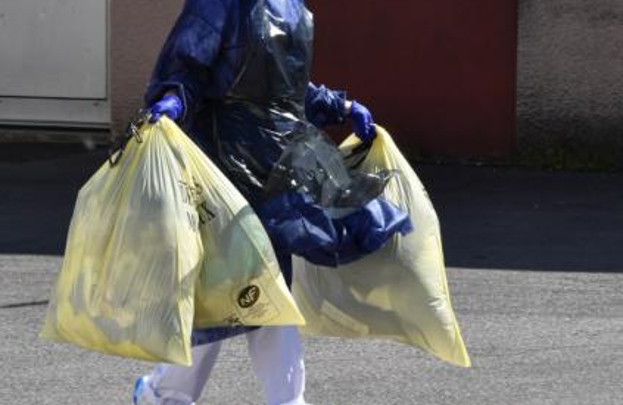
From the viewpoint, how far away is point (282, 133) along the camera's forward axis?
39.7 feet

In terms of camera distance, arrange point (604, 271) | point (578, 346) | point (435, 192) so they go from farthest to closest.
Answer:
point (435, 192)
point (604, 271)
point (578, 346)

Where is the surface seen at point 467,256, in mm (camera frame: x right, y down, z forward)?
(757, 264, 19367)

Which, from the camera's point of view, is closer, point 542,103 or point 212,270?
point 212,270

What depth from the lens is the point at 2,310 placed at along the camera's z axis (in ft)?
55.1

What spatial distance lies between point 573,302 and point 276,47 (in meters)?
5.41

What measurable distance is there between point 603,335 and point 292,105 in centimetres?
393

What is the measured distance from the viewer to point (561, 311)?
16807mm

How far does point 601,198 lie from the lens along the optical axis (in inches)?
893

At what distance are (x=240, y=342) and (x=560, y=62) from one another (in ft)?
29.6

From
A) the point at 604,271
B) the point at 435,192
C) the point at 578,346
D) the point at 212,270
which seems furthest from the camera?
the point at 435,192

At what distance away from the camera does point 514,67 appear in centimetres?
2444

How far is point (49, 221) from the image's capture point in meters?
21.1

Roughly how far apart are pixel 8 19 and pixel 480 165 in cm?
331

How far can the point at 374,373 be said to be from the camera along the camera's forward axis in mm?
14577

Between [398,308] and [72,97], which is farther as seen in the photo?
[72,97]

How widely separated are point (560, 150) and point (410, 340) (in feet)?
39.8

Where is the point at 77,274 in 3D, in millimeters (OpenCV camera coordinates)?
(-683, 210, 11647)

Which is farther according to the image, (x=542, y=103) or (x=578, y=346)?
(x=542, y=103)

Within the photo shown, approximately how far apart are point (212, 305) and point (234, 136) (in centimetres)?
71

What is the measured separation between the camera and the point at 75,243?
38.4 ft

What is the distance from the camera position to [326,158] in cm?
1213

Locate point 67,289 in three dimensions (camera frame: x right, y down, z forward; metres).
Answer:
(-0.72, 0.25, 11.69)
